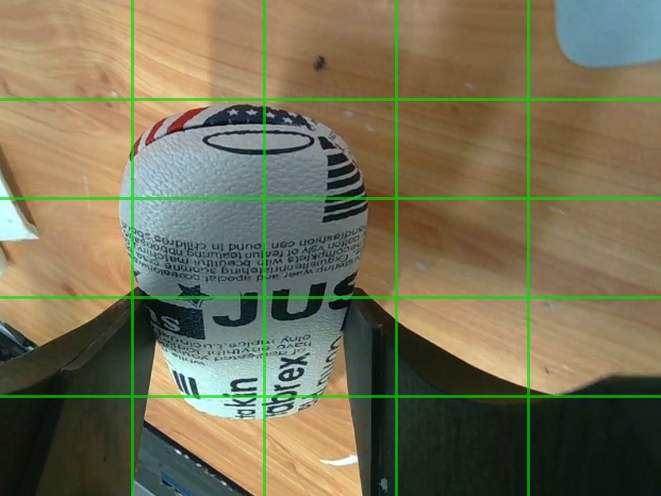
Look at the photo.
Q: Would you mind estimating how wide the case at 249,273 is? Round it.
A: 6 centimeters.
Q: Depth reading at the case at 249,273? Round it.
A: 11 centimeters.
